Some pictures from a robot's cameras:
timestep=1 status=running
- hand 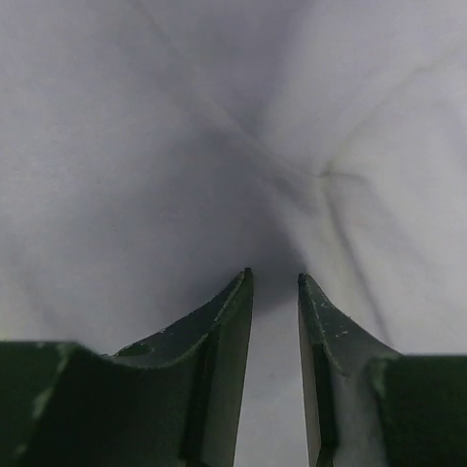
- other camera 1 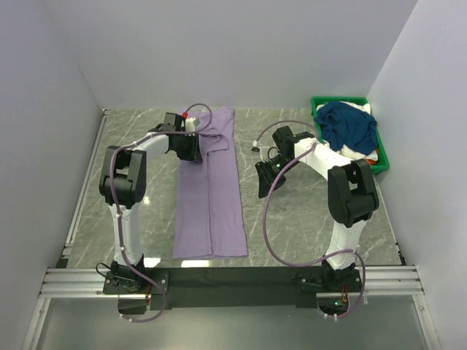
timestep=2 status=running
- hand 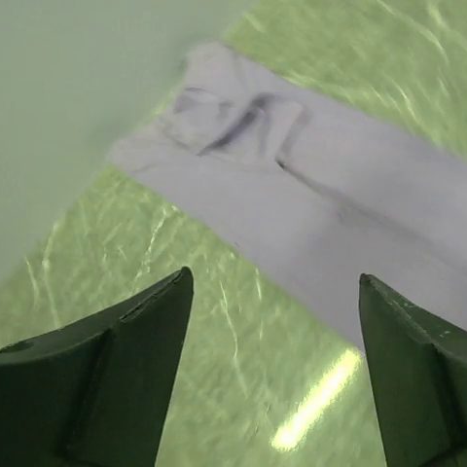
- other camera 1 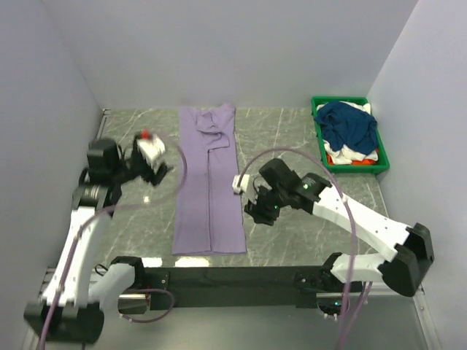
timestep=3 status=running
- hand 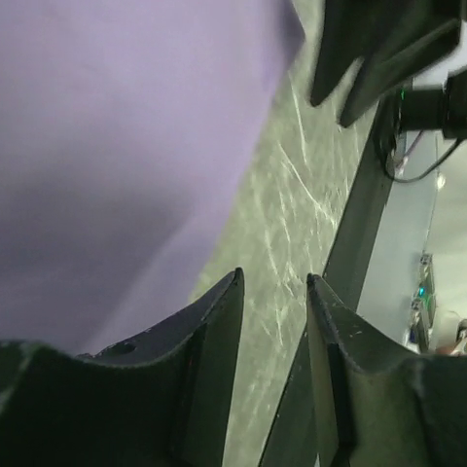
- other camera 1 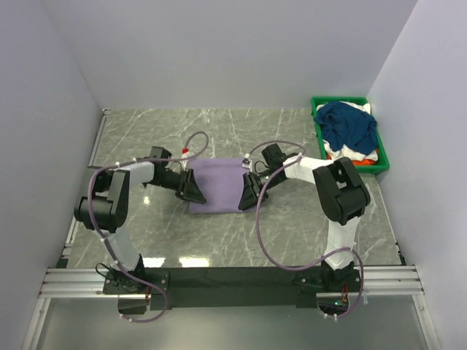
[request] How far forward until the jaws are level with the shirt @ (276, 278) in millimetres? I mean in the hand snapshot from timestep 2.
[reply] 157
